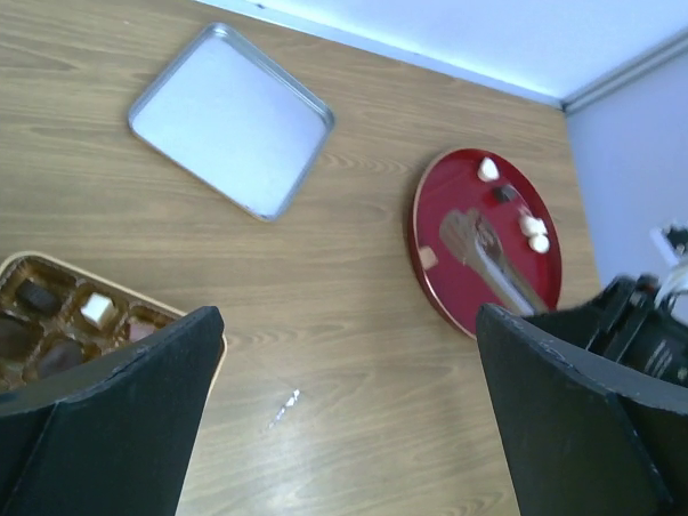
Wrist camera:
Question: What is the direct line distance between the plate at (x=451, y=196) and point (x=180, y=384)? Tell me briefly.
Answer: Around 58.9 centimeters.

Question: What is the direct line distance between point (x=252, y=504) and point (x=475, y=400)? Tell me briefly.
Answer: Around 31.8 centimeters.

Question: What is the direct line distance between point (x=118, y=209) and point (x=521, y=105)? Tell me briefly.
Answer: Around 70.6 centimeters.

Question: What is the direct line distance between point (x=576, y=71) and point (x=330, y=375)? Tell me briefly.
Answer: Around 73.1 centimeters.

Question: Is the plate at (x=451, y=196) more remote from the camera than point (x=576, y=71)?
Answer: No.

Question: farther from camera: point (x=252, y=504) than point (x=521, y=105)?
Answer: No.

